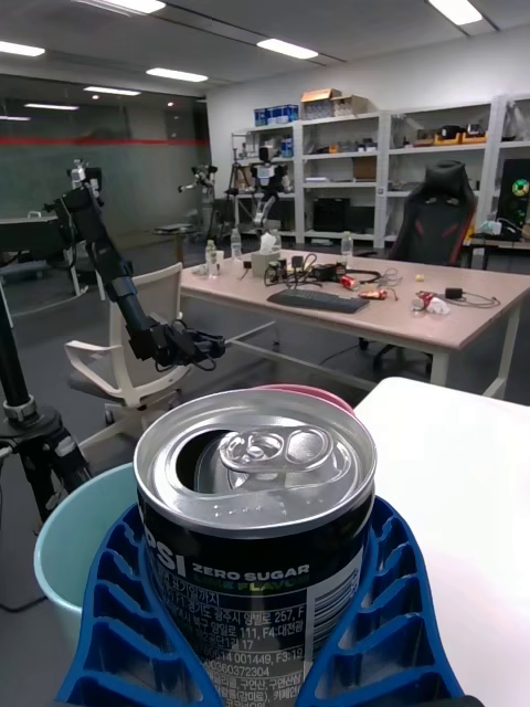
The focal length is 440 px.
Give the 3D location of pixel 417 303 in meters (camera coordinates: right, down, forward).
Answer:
(0.643, -0.220, 1.794)

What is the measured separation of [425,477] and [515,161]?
334.3 centimetres

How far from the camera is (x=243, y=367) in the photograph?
310.8cm

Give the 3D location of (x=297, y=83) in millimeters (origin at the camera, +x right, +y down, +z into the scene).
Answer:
(559, -4387, 6920)

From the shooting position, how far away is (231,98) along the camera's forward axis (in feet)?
24.988

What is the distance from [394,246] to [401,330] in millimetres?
1678

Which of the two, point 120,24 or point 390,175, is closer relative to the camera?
point 120,24

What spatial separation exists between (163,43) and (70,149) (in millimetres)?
2248

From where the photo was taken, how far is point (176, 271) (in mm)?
1968

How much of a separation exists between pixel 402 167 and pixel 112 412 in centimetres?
594.0

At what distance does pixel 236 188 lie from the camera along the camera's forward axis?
21.002 feet

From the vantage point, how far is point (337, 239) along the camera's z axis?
7347 mm

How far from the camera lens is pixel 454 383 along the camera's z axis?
2811mm

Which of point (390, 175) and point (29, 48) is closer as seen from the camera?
point (29, 48)

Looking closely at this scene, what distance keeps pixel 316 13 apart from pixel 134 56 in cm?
265.9

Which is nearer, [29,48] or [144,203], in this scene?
[29,48]

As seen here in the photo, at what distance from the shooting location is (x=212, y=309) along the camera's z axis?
14.842ft

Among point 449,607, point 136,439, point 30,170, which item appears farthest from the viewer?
point 30,170

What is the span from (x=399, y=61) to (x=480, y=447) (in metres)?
6.987

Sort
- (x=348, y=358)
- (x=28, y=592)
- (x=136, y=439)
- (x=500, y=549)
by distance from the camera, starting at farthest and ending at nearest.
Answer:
1. (x=348, y=358)
2. (x=136, y=439)
3. (x=28, y=592)
4. (x=500, y=549)

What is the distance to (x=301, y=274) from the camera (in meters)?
2.313

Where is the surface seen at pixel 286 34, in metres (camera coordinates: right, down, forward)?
(0.292, -3.959, 5.289)

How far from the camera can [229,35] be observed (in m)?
5.265
